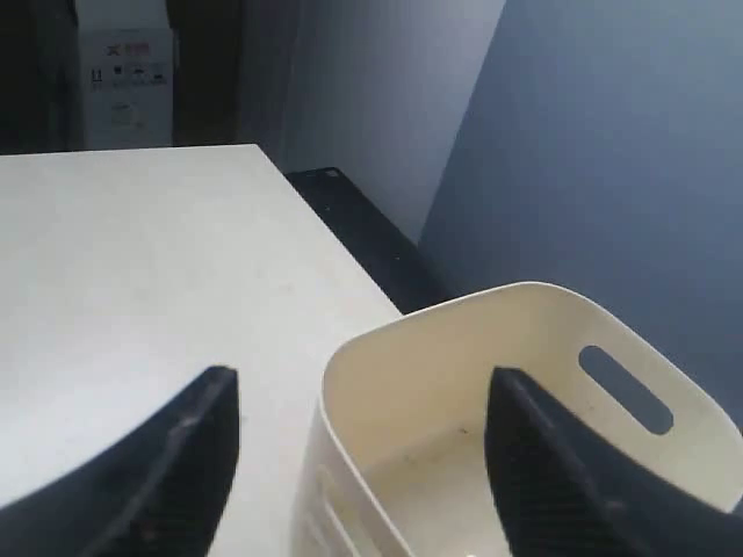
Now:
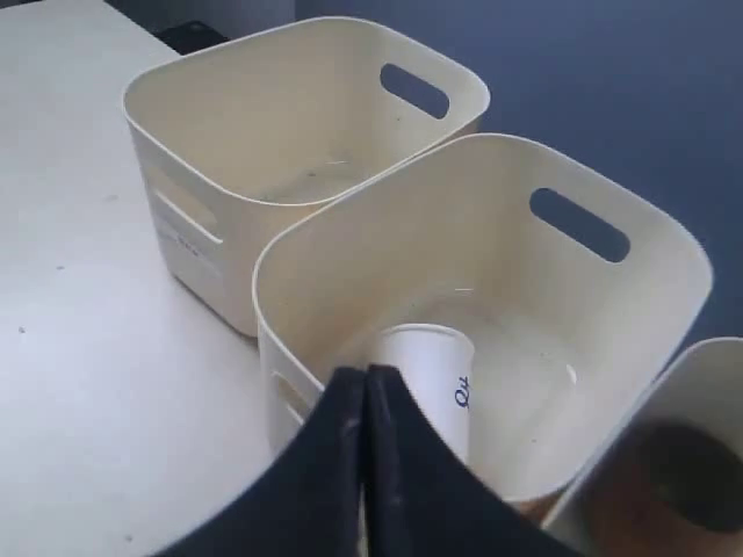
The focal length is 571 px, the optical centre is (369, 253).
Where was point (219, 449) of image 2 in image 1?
out of view
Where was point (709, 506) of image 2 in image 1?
out of view
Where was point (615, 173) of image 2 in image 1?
out of view
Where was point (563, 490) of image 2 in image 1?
out of view
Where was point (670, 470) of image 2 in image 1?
out of view
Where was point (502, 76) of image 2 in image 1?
[674, 330]
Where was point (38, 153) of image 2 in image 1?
[176, 339]
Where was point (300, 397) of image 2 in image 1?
out of view
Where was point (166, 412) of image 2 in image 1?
out of view
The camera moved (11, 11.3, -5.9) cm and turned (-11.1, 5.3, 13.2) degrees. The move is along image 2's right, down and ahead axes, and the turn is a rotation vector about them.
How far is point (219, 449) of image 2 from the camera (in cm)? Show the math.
In image 1: out of view, so can't triangulate
Depth ~ 35.4 cm
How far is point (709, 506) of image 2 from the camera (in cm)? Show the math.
In image 1: out of view, so can't triangulate
Depth ~ 32.5 cm
